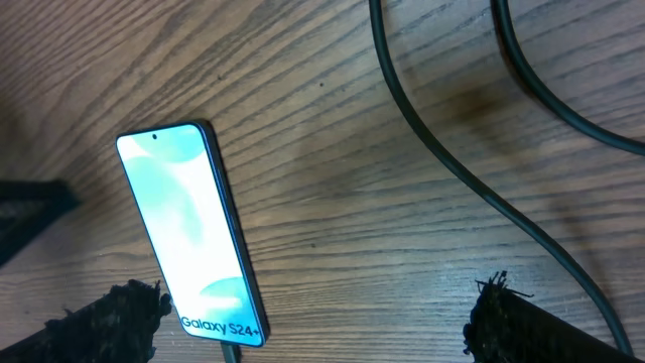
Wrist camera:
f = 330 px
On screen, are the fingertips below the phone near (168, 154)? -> Yes.
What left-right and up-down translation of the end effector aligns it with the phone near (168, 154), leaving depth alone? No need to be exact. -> About 4 in left and 0 in up.
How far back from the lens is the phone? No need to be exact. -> Looks like 8 in.
